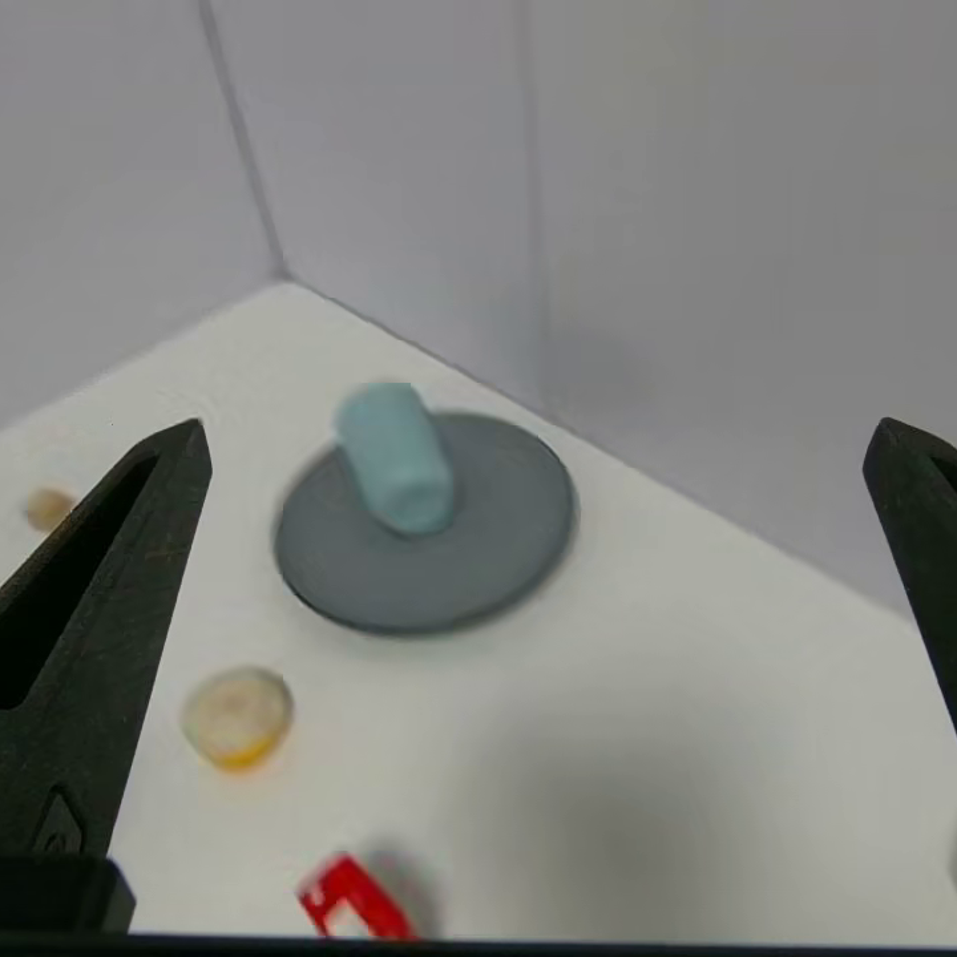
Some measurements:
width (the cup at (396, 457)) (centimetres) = 7
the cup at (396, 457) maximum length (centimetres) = 13
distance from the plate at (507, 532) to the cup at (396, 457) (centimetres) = 10
